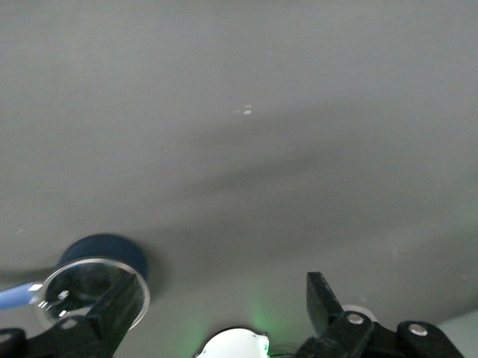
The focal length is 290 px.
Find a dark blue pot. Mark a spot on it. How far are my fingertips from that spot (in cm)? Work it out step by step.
Where the fingertips would meet: pixel (223, 291), depth: about 16.4 cm
Dark blue pot: pixel (104, 252), depth: about 49.1 cm
Ahead = object depth - fingertip depth = 49.1 - 16.4 = 32.7 cm
Right of the fingertips: about -22.2 cm
Down from the fingertips: about 5.8 cm
Total distance = sqrt(ahead^2 + right^2 + down^2) = sqrt(32.7^2 + (-22.2)^2 + 5.8^2) = 39.9 cm
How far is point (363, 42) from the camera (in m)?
0.52
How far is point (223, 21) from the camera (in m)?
0.45
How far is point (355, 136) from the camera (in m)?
0.58
